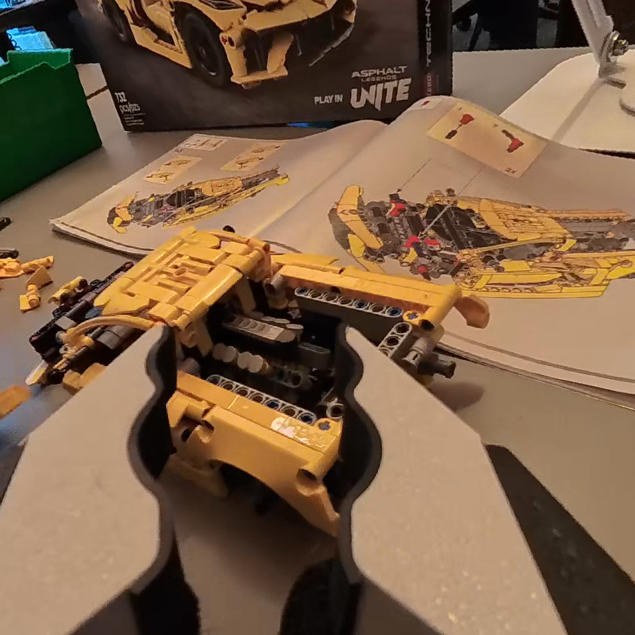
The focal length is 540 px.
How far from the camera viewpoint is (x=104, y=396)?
101 millimetres

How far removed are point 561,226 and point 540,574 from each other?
0.285 m

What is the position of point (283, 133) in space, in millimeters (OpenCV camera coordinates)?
(-37, -175, 548)

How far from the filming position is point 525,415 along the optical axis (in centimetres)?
22.7

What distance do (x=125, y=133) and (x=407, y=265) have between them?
51.5 cm

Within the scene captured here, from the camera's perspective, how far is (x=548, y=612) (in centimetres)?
6.5

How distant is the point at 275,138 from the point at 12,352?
0.322m

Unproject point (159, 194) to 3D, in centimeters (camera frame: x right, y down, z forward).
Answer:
(-14.8, -11.0, 49.6)

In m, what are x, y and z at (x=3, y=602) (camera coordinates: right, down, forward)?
(-0.039, 0.036, 0.059)

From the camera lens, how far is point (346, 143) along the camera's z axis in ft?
1.357

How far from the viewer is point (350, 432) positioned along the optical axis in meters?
0.105

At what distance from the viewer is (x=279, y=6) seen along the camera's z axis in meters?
0.491

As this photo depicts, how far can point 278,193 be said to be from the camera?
0.381 m

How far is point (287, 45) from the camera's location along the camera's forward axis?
508 mm

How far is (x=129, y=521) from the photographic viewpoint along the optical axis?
0.072m
